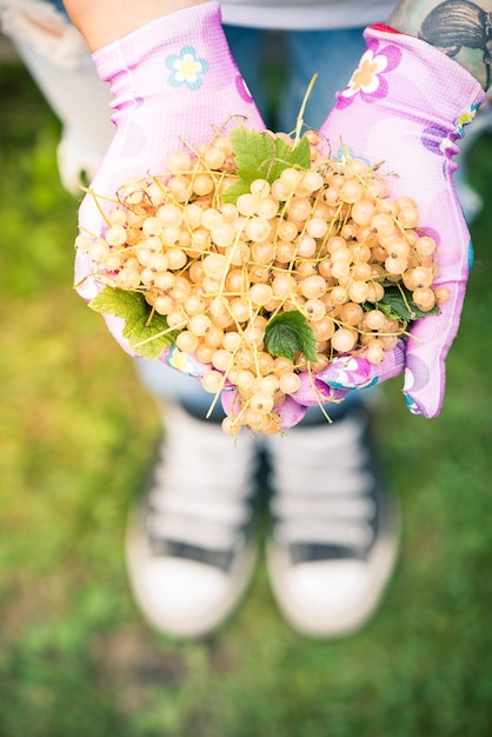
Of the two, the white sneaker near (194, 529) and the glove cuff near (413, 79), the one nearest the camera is the glove cuff.
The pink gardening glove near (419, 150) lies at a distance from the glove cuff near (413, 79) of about 3.7 centimeters.
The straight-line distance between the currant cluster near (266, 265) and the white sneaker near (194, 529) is 40.0 centimeters.
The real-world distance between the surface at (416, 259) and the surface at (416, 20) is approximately 13.6 centimeters.
